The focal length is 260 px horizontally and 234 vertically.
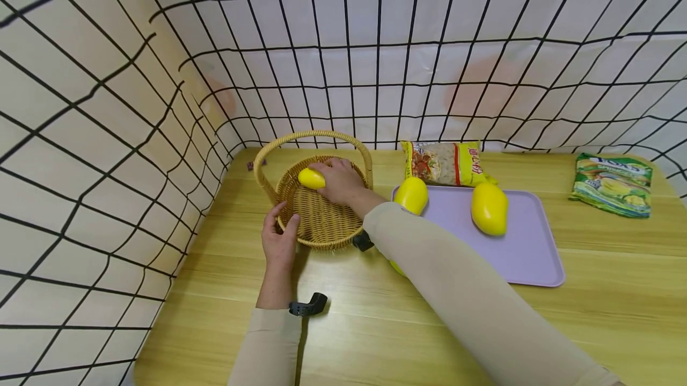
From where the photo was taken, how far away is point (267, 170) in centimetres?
67.4

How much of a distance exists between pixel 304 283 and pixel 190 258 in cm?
25.6

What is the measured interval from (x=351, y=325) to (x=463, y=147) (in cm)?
47.8

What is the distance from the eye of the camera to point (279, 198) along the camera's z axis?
55.0cm

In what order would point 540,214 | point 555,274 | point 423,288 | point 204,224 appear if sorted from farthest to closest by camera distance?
point 204,224 > point 540,214 > point 555,274 > point 423,288

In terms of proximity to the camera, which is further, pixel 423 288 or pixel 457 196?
pixel 457 196

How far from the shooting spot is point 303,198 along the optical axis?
0.606 metres

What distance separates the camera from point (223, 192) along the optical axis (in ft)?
2.140

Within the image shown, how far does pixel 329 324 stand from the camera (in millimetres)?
458

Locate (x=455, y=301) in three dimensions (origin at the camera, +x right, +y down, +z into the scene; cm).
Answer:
(12.4, 12.6, 27.3)

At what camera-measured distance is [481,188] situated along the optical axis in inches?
20.74

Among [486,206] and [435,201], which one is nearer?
[486,206]

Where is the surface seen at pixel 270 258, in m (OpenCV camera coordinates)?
(-0.120, 0.128, 0.462)

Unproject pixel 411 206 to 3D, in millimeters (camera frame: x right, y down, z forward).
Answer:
(149, 27, 526)

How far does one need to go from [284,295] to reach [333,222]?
0.193 metres

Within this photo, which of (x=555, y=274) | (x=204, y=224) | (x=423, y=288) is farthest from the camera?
(x=204, y=224)

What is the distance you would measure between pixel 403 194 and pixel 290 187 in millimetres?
255

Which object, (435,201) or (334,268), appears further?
(435,201)

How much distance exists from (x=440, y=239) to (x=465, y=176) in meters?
0.303

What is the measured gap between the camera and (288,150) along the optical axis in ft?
2.313

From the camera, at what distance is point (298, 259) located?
52.5 centimetres

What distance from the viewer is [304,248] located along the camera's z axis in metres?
0.535

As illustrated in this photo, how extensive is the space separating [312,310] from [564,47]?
0.621m
